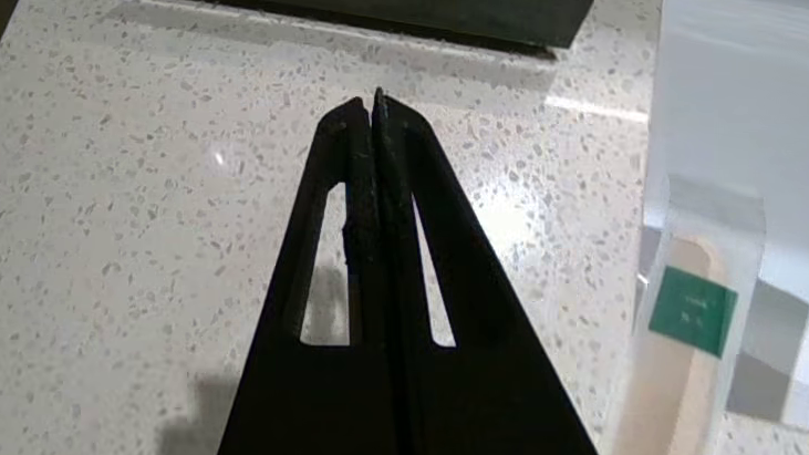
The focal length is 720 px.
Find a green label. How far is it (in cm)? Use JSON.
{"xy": [692, 314], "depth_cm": 28.4}
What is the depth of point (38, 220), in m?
0.33
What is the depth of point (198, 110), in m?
0.34
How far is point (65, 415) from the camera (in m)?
0.30
